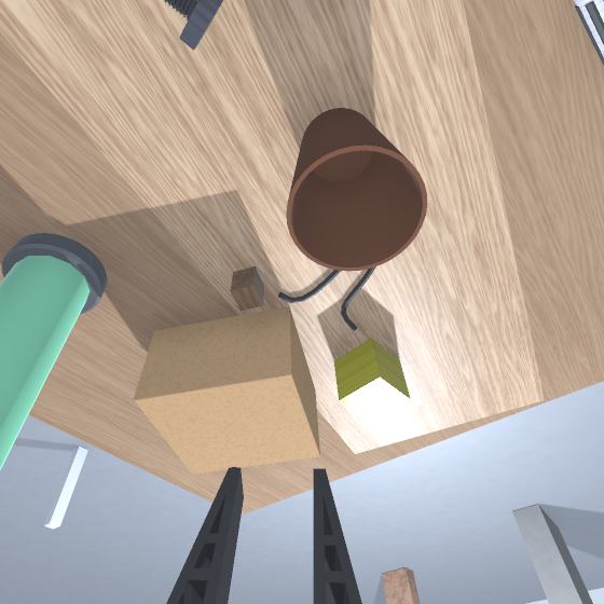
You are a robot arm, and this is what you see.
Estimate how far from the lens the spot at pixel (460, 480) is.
2095mm

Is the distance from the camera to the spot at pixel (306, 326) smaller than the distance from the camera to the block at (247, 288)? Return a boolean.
false

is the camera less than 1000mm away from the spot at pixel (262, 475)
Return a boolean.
true

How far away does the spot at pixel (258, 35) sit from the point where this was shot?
302mm

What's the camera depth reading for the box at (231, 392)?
414mm

